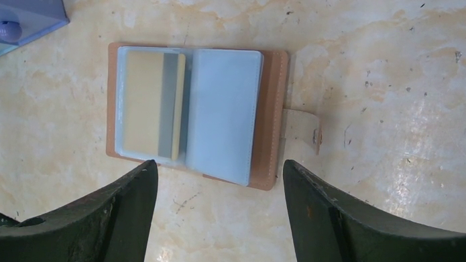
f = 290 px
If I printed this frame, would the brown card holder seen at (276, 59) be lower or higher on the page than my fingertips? The brown card holder seen at (276, 59) is higher in the frame.
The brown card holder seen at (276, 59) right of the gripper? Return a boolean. true
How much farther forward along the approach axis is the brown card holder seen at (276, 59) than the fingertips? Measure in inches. Something like 3.5 in.
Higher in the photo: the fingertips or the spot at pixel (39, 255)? The fingertips are higher in the photo.
